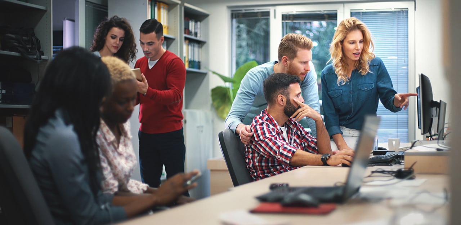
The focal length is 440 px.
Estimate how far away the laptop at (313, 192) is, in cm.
123.5
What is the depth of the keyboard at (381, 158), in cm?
220.7
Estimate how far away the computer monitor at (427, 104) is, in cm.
263.3
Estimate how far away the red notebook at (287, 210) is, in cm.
109.3
